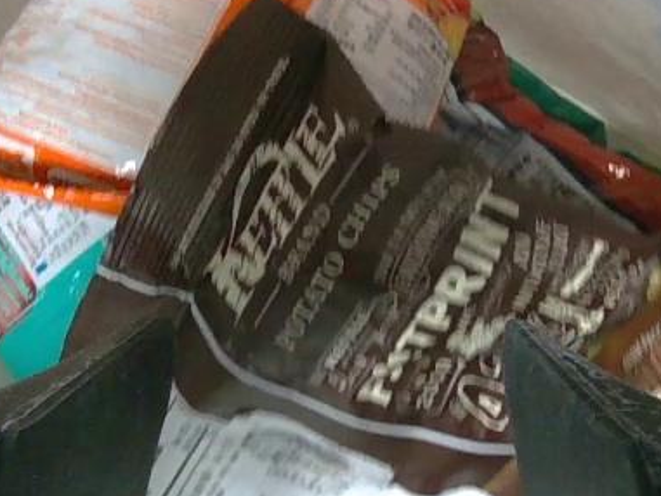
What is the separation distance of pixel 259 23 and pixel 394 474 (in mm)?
130

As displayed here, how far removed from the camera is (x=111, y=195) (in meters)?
0.18

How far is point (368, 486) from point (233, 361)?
0.191 feet

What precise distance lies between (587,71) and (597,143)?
1.30 inches

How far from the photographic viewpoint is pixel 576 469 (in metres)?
0.10

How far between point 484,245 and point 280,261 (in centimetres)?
5.2

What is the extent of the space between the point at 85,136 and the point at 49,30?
36mm

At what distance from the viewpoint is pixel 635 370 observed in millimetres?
173

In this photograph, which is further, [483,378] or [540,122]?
[540,122]

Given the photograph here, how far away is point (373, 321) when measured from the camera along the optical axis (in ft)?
0.57

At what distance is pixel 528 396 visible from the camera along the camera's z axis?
128 mm

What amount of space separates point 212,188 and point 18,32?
80 mm

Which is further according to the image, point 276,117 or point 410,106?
point 410,106

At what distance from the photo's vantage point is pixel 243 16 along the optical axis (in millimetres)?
176

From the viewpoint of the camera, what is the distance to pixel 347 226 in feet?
0.56

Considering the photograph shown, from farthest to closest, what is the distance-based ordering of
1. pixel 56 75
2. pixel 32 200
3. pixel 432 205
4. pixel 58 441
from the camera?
pixel 32 200 > pixel 56 75 > pixel 432 205 > pixel 58 441

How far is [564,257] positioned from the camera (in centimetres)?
17.1

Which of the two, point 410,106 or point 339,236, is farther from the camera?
point 410,106

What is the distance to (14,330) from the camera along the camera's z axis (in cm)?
23.1

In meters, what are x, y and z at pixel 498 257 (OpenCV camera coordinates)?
(0.042, 0.002, 0.169)

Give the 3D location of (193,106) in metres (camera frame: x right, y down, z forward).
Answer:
(-0.035, -0.036, 0.175)

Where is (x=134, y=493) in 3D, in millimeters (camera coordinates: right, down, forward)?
(-38, 47, 132)

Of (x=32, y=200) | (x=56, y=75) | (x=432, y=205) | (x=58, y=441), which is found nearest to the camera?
(x=58, y=441)
